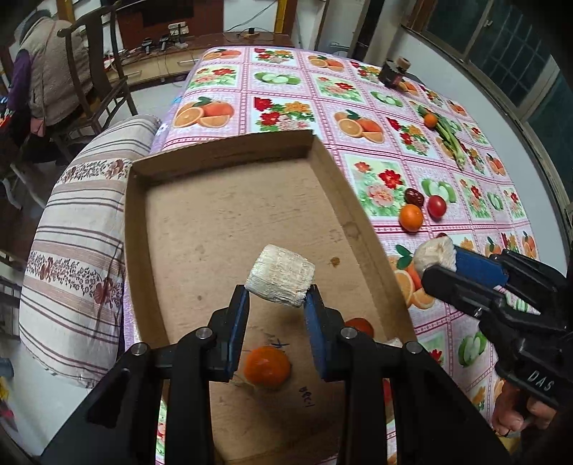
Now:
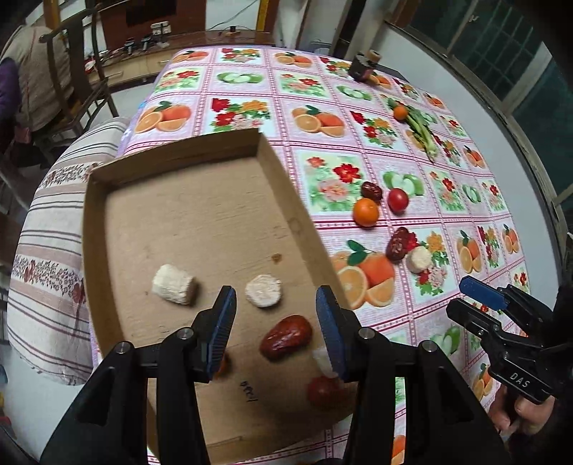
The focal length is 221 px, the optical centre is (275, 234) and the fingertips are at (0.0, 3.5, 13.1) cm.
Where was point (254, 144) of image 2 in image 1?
[307, 145]
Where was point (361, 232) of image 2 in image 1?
[406, 237]
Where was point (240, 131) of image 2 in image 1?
[291, 132]
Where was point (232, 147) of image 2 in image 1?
[284, 147]
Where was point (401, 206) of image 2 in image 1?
[440, 213]
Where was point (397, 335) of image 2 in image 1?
[436, 336]
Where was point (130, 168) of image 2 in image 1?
[175, 163]
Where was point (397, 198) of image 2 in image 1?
[437, 205]
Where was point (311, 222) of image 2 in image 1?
[370, 227]
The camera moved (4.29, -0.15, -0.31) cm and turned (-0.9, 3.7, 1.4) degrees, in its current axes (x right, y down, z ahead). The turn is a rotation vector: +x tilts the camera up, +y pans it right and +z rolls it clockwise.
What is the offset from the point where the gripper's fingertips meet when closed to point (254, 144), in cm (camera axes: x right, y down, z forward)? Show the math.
Same point in image 1: (307, 145)
Lens distortion: too large to triangulate
Depth ≈ 24.9 cm
Right of the camera ≈ -2.6 cm
Down from the camera ≈ -10.9 cm
Offset = (right, down, depth) - fingertips = (-2.6, -10.9, 24.9) - (0.0, 3.5, 13.1) = (-2.6, -14.4, 11.8) cm
Would closing now pinch that exact spot? no
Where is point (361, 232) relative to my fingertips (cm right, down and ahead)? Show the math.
Same point in image 1: (406, 237)
Lens distortion: too large to triangulate
Depth ≈ 25.1 cm
Right of the camera ≈ 10.2 cm
Down from the camera ≈ -0.2 cm
Offset = (right, down, depth) - fingertips = (10.2, -0.2, 25.1) - (0.0, 3.5, 13.1) = (10.2, -3.7, 12.0) cm
Would closing now pinch that exact spot? no
